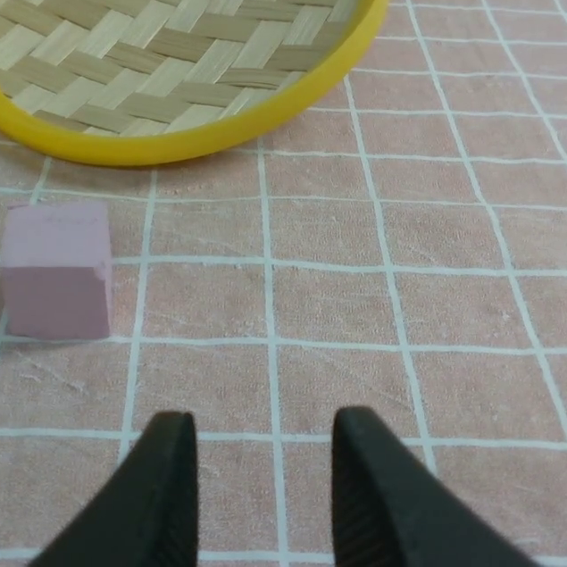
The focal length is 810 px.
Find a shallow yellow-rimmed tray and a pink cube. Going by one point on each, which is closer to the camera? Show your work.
Shallow yellow-rimmed tray: at (147, 38), depth ~ 42.0 cm
Pink cube: at (56, 275), depth ~ 26.5 cm
Compare the depths: 26.5 < 42.0
Closer: pink cube
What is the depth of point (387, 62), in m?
0.447
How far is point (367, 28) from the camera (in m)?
0.361
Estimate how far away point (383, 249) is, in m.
0.329
